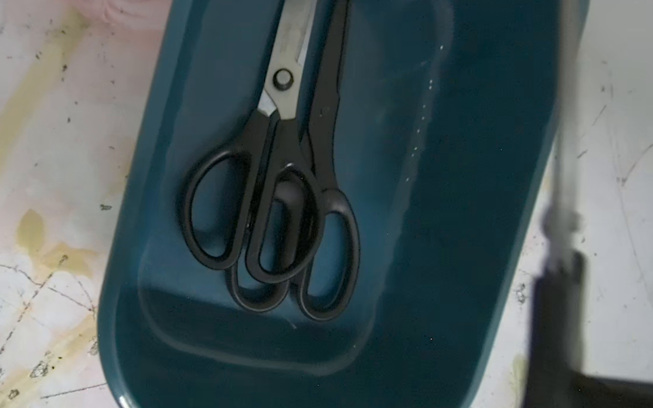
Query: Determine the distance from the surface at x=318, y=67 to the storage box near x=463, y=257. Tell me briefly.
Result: Around 0.117 m, point to point.
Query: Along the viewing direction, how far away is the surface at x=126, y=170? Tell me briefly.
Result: Roughly 0.174 m.
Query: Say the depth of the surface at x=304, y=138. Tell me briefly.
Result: 0.212 m or so.
